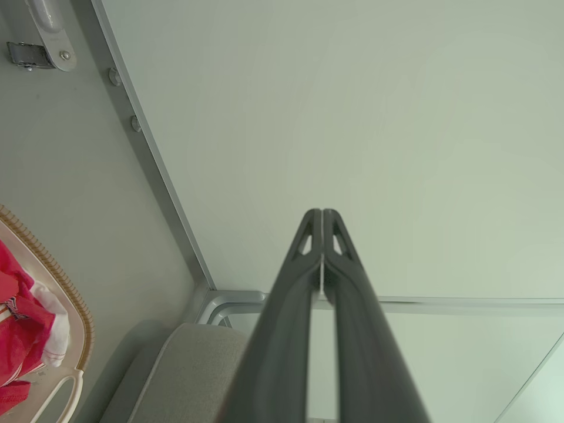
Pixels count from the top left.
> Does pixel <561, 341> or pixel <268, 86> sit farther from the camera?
pixel <561, 341>
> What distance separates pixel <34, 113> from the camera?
0.496 m
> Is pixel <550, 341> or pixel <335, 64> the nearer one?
pixel <335, 64>
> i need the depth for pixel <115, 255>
0.666 m
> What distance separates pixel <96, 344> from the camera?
0.614 m
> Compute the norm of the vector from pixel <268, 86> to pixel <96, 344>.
0.623 m
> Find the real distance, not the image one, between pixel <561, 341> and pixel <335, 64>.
1.048 m
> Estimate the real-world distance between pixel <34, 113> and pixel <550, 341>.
1.389 m
